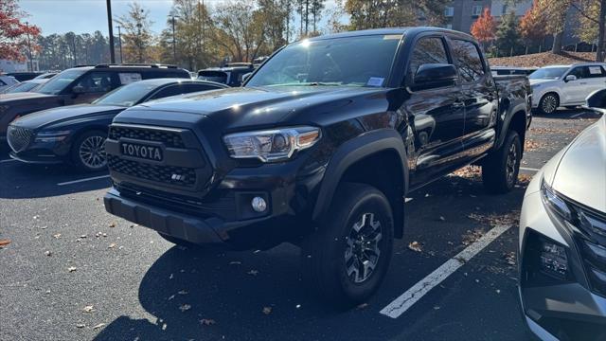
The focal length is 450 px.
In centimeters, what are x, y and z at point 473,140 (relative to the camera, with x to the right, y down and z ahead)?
(185, -32, 482)

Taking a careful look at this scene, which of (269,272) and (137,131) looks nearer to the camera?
(137,131)

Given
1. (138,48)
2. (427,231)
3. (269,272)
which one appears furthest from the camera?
(138,48)

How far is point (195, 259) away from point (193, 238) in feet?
5.17

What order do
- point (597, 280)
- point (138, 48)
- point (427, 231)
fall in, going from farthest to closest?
1. point (138, 48)
2. point (427, 231)
3. point (597, 280)

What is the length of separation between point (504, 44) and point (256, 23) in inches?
1106

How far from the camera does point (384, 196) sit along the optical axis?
338 cm

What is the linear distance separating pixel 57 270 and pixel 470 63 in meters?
4.67

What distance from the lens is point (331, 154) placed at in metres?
2.83

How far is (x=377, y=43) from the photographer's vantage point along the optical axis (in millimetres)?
3986

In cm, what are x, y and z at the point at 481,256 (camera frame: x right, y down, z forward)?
(165, 79, 412)

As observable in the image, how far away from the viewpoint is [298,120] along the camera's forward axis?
8.99 feet

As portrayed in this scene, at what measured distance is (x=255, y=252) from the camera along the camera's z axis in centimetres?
426

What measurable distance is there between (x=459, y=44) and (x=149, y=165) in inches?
141

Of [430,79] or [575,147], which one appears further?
[430,79]

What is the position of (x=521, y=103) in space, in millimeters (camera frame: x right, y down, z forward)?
(2895, -885, 5926)

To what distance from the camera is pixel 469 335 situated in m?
2.89

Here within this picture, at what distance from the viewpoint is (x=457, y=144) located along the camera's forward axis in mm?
4488

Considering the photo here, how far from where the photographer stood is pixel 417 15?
34.4m

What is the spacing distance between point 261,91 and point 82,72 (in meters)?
7.43

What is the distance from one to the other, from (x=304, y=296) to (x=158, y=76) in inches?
323

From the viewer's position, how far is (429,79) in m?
3.61

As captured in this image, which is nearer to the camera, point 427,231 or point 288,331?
point 288,331
